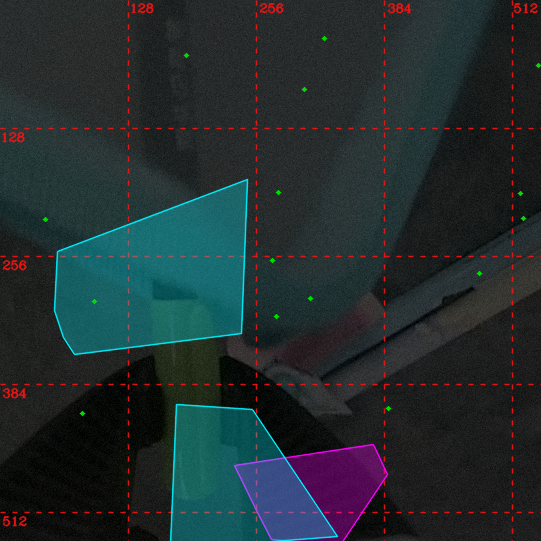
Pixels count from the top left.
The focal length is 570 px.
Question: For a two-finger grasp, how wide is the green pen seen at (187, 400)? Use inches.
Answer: 0.5 in

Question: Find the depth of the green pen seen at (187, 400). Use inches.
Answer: 4.8 in

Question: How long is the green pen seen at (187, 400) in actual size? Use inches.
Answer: 1.8 in

